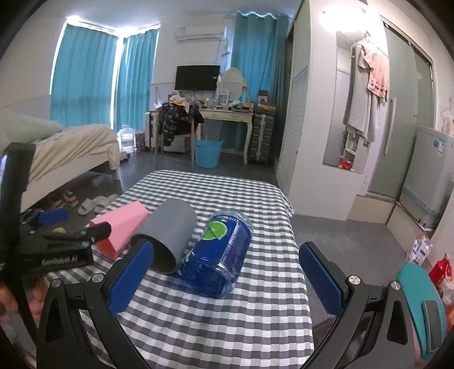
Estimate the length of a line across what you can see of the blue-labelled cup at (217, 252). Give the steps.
Real span ~ 5.9 cm
Edges: (198, 240), (241, 268)
Span in pixels = sqrt((241 - 198)**2 + (268 - 240)**2) = 51 px
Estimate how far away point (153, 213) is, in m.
0.235
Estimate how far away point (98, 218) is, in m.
0.204
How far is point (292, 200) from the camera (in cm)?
130.0
